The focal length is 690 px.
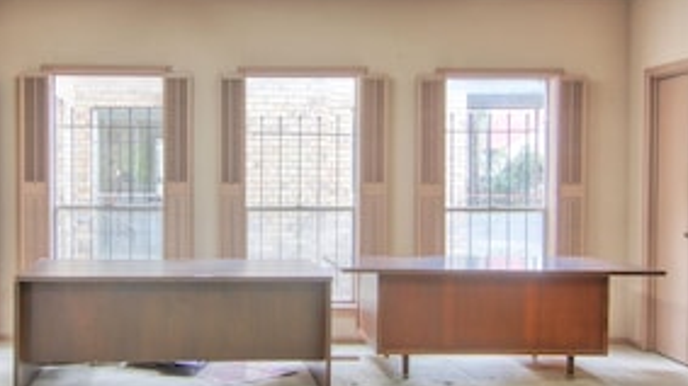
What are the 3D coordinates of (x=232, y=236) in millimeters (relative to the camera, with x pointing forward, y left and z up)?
(5377, 916, -347)

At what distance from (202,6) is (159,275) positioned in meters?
2.40

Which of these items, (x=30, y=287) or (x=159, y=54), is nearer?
(x=30, y=287)

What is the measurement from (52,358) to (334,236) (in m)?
2.47

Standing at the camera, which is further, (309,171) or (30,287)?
(309,171)

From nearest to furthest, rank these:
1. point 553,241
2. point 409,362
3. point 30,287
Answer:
point 30,287
point 409,362
point 553,241

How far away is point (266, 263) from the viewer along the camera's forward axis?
178 inches

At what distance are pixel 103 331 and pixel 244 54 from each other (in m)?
2.47

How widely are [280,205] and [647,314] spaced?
9.61ft

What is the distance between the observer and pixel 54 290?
3888 millimetres

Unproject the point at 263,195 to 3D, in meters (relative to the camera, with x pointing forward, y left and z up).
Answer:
(5.50, 0.68, -0.02)

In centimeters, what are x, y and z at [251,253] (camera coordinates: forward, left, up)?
(551, 78, -49)

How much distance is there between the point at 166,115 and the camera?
5.21 m

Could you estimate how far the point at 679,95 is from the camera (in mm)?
5442

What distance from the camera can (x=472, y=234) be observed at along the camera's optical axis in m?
5.83

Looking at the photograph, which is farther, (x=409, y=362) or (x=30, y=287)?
(x=409, y=362)

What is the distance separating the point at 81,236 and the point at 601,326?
149 inches

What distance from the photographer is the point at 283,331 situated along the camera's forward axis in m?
4.18

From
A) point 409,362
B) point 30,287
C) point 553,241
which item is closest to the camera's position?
point 30,287

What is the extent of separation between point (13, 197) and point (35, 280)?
1.56 metres

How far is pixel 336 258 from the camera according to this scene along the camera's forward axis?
5607mm

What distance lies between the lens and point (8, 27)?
4988 millimetres

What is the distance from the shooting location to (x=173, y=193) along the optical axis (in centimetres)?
526
